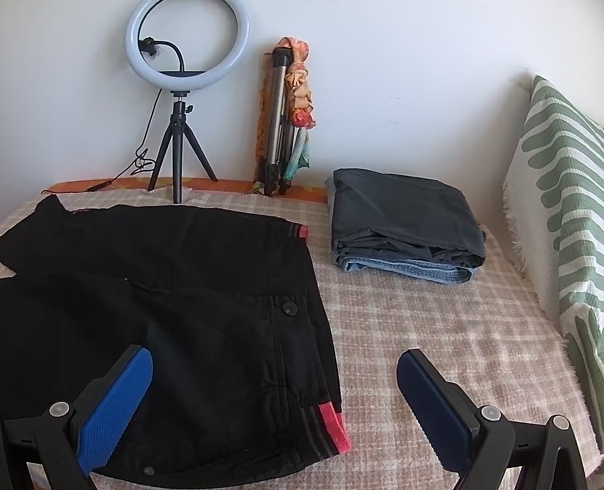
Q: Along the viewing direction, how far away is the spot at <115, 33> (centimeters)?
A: 44.5
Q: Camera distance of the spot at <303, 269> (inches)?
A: 16.1
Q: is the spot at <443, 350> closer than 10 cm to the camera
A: No
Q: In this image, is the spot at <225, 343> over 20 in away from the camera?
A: No
